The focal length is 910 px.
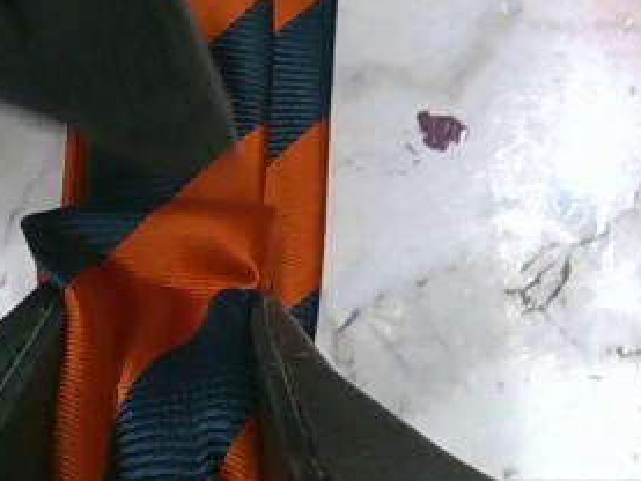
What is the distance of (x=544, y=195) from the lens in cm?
17.4

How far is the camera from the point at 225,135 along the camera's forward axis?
13.8 cm

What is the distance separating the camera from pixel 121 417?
13.7cm

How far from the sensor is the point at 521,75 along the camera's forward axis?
7.04 inches

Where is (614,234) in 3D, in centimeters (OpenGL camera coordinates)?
(5.3, 0.1, -17.3)

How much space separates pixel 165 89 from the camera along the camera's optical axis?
5.12 inches

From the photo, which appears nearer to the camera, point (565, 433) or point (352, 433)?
point (352, 433)

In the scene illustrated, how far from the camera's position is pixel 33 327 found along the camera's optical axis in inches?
4.73

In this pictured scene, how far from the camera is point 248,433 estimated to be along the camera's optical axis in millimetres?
137

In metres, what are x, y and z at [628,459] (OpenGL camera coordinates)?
(0.052, -0.037, -0.164)

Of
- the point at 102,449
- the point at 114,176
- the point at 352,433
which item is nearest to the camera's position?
the point at 352,433

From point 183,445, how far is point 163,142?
0.149 feet

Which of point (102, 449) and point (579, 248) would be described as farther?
point (579, 248)

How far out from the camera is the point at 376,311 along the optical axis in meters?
0.167

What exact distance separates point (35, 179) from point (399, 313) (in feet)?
0.238

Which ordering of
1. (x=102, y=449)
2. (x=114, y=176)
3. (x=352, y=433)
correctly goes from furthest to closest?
1. (x=114, y=176)
2. (x=102, y=449)
3. (x=352, y=433)

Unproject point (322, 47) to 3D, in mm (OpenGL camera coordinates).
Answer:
(0, 37, -174)

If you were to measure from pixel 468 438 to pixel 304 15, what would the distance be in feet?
0.272

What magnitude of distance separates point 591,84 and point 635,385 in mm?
56

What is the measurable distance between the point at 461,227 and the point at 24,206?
0.082m

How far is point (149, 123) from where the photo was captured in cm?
13.3
